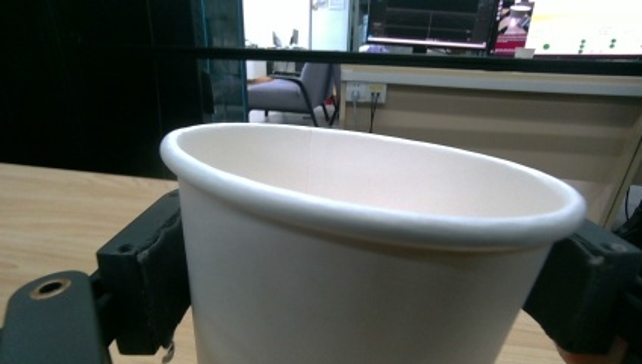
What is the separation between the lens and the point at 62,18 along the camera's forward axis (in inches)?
45.56

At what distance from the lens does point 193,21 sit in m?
1.271

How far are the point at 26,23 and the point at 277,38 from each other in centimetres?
374.2

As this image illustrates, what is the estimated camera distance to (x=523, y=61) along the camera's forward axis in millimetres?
951

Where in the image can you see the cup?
(364, 228)

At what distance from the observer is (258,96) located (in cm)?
321.3

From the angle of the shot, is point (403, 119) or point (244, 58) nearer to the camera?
point (244, 58)

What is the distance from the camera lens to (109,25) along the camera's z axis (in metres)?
1.189

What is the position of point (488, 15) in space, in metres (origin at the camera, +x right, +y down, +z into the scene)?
(0.815, -0.801, 1.580)

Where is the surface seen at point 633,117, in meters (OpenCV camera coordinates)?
(1.214, -0.248, 1.265)

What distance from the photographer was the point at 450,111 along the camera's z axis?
4.547ft

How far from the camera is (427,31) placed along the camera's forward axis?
1.599 m

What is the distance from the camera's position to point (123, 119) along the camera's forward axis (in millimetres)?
1308

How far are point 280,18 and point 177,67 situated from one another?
3.621m

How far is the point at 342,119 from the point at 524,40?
97.7 centimetres

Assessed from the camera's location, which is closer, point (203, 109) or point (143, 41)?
point (143, 41)

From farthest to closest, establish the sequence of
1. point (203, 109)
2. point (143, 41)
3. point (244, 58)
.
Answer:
point (203, 109), point (143, 41), point (244, 58)

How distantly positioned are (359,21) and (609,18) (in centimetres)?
341.7
